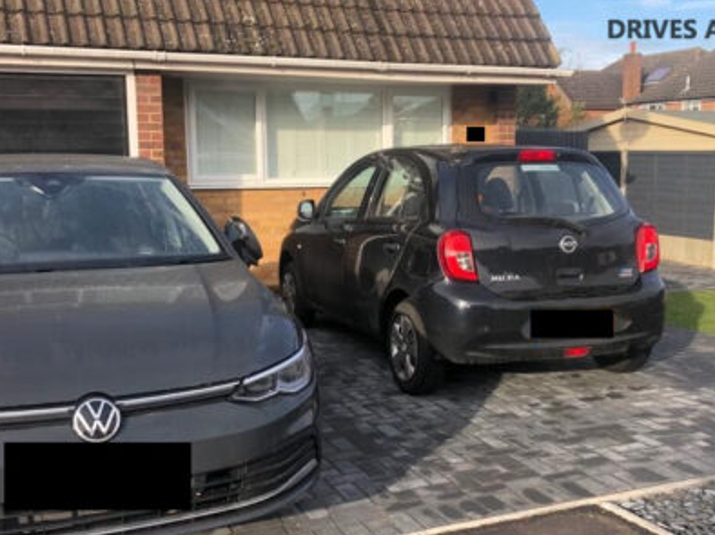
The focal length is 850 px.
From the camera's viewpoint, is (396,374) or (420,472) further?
(396,374)

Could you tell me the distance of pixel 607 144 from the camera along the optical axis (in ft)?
62.7

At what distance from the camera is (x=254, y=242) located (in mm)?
4915

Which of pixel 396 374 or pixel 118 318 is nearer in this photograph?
pixel 118 318

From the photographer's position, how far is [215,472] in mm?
3126

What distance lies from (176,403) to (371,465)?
182 cm

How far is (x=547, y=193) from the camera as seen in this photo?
19.1 ft

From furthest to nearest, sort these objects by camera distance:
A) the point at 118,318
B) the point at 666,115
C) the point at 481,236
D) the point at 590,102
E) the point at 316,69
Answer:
the point at 590,102 > the point at 666,115 > the point at 316,69 > the point at 481,236 > the point at 118,318

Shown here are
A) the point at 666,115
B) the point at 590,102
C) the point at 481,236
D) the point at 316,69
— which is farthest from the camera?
the point at 590,102

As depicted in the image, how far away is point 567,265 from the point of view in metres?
5.51

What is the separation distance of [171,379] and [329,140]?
7.63 meters

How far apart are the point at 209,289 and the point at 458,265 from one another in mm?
2060

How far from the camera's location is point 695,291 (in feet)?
35.9

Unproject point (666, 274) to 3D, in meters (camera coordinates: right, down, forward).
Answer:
(4.62, 0.11, 12.54)

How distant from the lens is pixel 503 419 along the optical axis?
5452 millimetres

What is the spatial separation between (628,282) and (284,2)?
5.76 metres

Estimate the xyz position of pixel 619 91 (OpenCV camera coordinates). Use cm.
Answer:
(1860, -1246, 6021)

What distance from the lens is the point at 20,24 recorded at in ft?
27.4

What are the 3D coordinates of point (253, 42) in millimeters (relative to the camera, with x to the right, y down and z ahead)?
(-1106, -2392, 9222)

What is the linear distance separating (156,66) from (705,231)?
9059 millimetres

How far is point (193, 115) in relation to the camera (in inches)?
383

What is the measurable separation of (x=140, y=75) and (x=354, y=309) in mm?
3840

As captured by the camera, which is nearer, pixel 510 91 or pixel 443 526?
pixel 443 526
